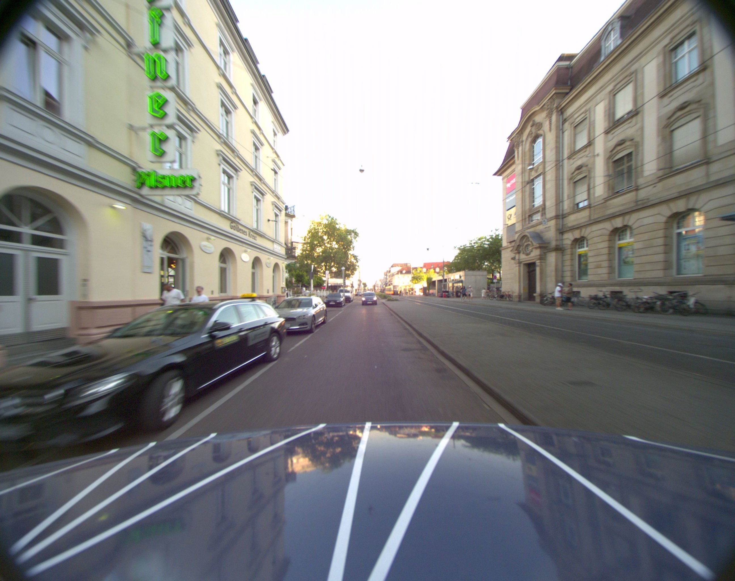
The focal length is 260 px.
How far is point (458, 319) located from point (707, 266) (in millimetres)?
12648

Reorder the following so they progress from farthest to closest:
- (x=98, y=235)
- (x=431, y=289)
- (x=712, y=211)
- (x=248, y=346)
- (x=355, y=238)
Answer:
(x=431, y=289) → (x=355, y=238) → (x=712, y=211) → (x=98, y=235) → (x=248, y=346)

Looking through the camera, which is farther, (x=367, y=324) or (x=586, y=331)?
(x=367, y=324)

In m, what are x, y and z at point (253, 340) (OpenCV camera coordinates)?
(-2.33, 0.94, 5.20)

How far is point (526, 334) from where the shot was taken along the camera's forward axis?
904 centimetres

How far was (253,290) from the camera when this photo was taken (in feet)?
58.1

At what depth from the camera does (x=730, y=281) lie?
11.9 metres

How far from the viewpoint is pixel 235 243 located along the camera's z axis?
14146 millimetres

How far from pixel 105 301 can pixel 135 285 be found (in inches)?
44.8

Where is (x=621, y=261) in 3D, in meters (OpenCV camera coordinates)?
(17.58, -2.17, 17.94)

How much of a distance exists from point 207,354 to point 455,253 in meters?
72.0

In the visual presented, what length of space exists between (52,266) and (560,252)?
2912 centimetres

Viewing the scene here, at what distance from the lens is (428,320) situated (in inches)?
504

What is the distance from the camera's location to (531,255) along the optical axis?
25029 mm

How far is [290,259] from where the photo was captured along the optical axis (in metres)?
22.9

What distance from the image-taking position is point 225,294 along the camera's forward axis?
43.0 feet

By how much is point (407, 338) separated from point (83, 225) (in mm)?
9531

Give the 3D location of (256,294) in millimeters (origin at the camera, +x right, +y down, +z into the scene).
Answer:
(-7748, 71, 17743)

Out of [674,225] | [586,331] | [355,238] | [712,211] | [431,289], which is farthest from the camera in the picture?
[431,289]

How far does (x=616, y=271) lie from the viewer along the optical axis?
58.9ft

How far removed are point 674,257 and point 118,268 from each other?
83.8 feet

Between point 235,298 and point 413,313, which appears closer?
point 235,298

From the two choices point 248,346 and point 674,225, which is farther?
point 674,225
